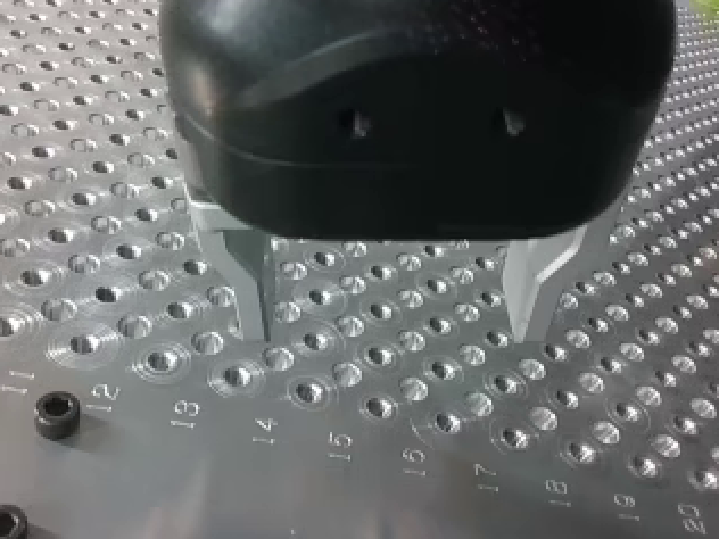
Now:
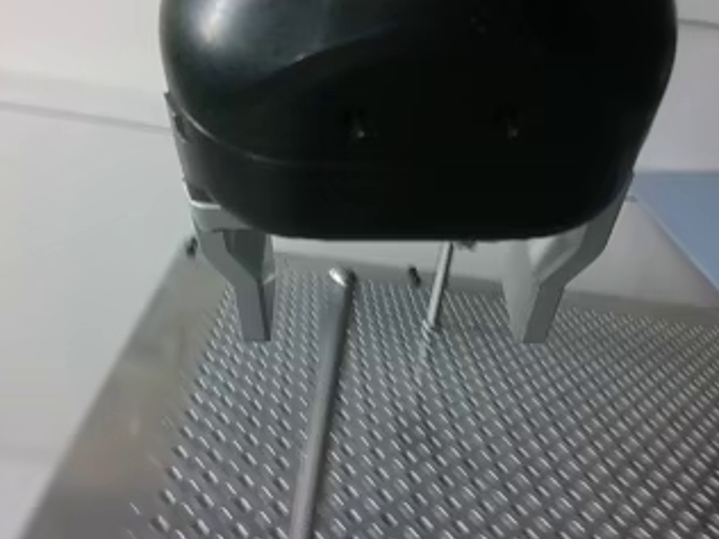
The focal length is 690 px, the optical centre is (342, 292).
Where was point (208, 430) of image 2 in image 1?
out of view
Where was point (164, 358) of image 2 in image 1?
out of view
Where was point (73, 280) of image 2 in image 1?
out of view
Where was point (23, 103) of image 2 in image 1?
out of view
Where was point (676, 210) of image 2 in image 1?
out of view
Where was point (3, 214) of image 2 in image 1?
out of view
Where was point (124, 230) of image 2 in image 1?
out of view
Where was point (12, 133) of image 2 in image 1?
out of view
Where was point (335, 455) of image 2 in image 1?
out of view
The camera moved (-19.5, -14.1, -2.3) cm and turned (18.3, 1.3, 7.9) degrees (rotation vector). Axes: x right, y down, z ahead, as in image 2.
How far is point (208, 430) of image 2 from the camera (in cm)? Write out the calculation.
Match in image 1: out of view, so can't triangulate
Depth ≈ 43.1 cm
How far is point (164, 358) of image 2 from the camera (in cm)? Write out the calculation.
Match in image 1: out of view, so can't triangulate
Depth ≈ 50.7 cm
